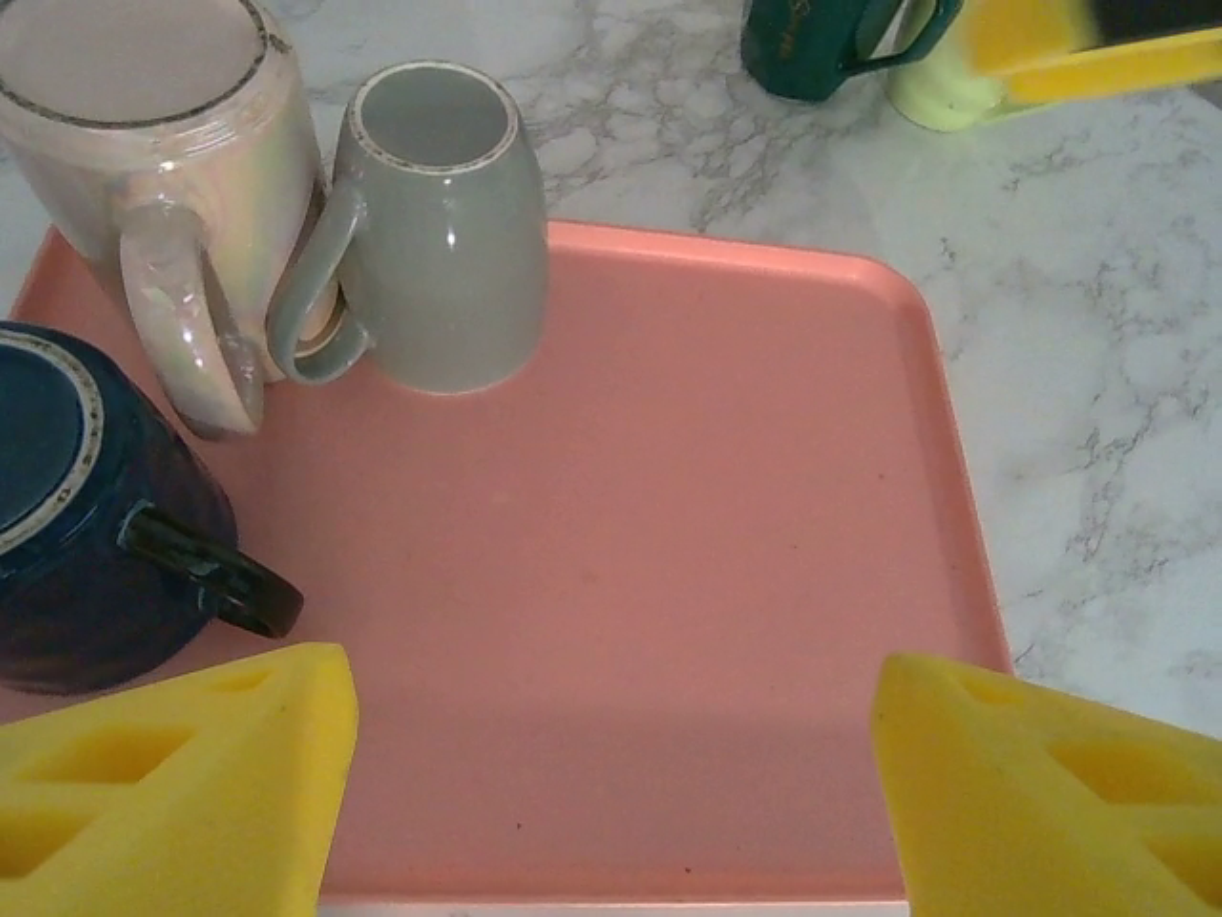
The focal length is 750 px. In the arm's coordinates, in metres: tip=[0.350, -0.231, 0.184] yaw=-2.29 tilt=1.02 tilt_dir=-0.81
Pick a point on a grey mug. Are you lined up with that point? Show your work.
Grey mug: at (445, 249)
Where the gripper would land if it went straight down: (539, 792)
Error right in the picture: about -0.044 m
Error up in the picture: about 0.152 m
Picture right, in the arm's axes = (cos(yaw), sin(yaw)) = (cos(-2.29), sin(-2.29)) = (-0.659, -0.752)
Picture up, in the arm's axes = (-sin(yaw), cos(yaw)) = (0.752, -0.659)
Move = error right * picture right + error up * picture up = -0.044 * (-0.659, -0.752) + 0.152 * (0.752, -0.659) = (0.143, -0.067) m
New position = tip + move = (0.350, -0.231) + (0.143, -0.067) = (0.493, -0.298) m
Length of the move = sqrt(0.143^2 + (-0.067)^2) = 0.158 m
Lined up (within 0.02 m)? 0.158 >= 0.02, so no
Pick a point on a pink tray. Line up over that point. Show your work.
Pink tray: at (671, 633)
Where the gripper would land if it went straight down: (539, 792)
Error right in the picture: about 0.044 m
Error up in the picture: about 0.054 m
Picture right, in the arm's axes = (cos(yaw), sin(yaw)) = (cos(-2.29), sin(-2.29)) = (-0.659, -0.752)
Picture up, in the arm's axes = (-sin(yaw), cos(yaw)) = (0.752, -0.659)
Move = error right * picture right + error up * picture up = 0.044 * (-0.659, -0.752) + 0.054 * (0.752, -0.659) = (0.012, -0.069) m
New position = tip + move = (0.350, -0.231) + (0.012, -0.069) = (0.362, -0.300) m
Length of the move = sqrt(0.012^2 + (-0.069)^2) = 0.070 m
Lined up before the move (within 0.02 m)? 0.070 >= 0.02, so no
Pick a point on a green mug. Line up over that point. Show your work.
Green mug: at (800, 46)
Where the gripper would land if it went straight down: (539, 792)
Error right in the picture: about 0.113 m
Error up in the picture: about 0.357 m
Picture right, in the arm's axes = (cos(yaw), sin(yaw)) = (cos(-2.29), sin(-2.29)) = (-0.659, -0.752)
Picture up, in the arm's axes = (-sin(yaw), cos(yaw)) = (0.752, -0.659)
Move = error right * picture right + error up * picture up = 0.113 * (-0.659, -0.752) + 0.357 * (0.752, -0.659) = (0.194, -0.320) m
New position = tip + move = (0.350, -0.231) + (0.194, -0.320) = (0.544, -0.551) m
Length of the move = sqrt(0.194^2 + (-0.320)^2) = 0.374 m
Lined up before the move (within 0.02 m)? 0.374 >= 0.02, so no
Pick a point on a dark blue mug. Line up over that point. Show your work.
Dark blue mug: at (75, 516)
Where the gripper would land if it went straight down: (539, 792)
Error right in the picture: about -0.121 m
Error up in the picture: about 0.052 m
Picture right, in the arm's axes = (cos(yaw), sin(yaw)) = (cos(-2.29), sin(-2.29)) = (-0.659, -0.752)
Picture up, in the arm's axes = (-sin(yaw), cos(yaw)) = (0.752, -0.659)
Move = error right * picture right + error up * picture up = -0.121 * (-0.659, -0.752) + 0.052 * (0.752, -0.659) = (0.119, 0.057) m
New position = tip + move = (0.350, -0.231) + (0.119, 0.057) = (0.469, -0.174) m
Length of the move = sqrt(0.119^2 + 0.057^2) = 0.132 m
Lined up before the move (within 0.02 m)? 0.132 >= 0.02, so no
